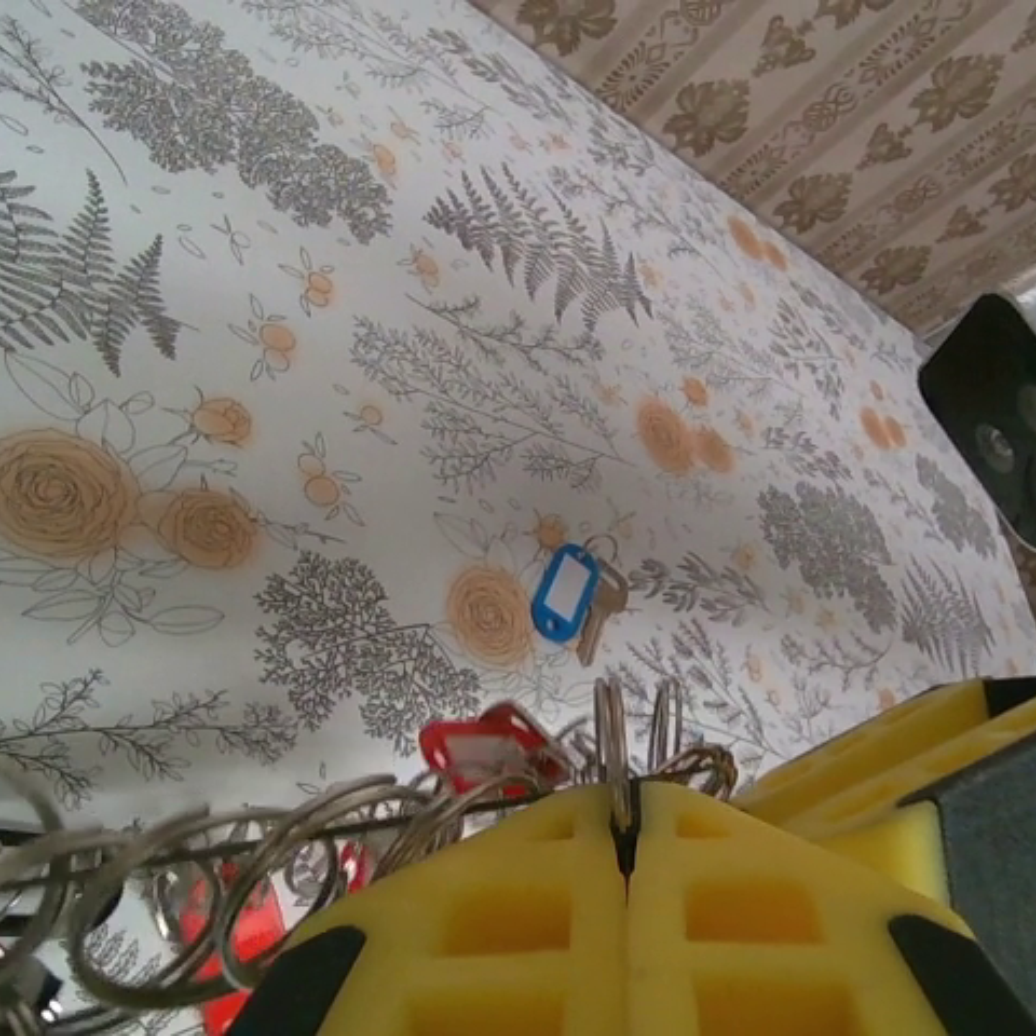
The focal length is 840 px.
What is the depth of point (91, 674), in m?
0.219
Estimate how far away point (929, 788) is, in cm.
9.2
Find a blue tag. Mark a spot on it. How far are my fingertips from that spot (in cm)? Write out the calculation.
Where the fingertips would meet: pixel (625, 826), depth ≈ 9.4 cm
Blue tag: pixel (562, 603), depth ≈ 34.6 cm
Ahead = object depth - fingertip depth = 34.6 - 9.4 = 25.2 cm
Right of the fingertips ≈ -2.1 cm
Down from the fingertips ≈ 0.0 cm
Total distance = √(ahead² + right² + down²) = √(25.2² + (-2.1)² + 0.0²) = 25.3 cm
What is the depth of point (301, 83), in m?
0.369
